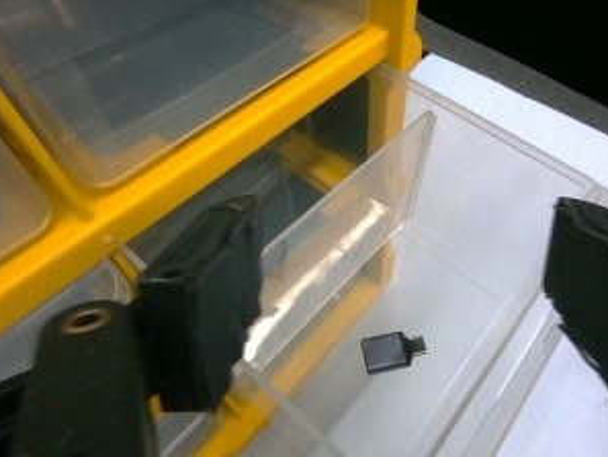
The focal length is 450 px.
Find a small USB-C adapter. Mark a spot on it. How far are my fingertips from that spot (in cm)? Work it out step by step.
Where the fingertips would meet: at (402, 241), depth ≈ 11.4 cm
Small USB-C adapter: at (389, 349), depth ≈ 18.7 cm
Forward = object depth − fingertip depth = 18.7 − 11.4 = 7.3 cm
Right of the fingertips ≈ 0.1 cm
Down from the fingertips ≈ 5.0 cm
Total distance = √(forward² + right² + down²) = √(7.3² + 0.1² + 5.0²) = 8.8 cm
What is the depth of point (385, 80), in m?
0.18
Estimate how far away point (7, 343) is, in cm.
10.4
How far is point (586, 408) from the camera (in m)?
0.29
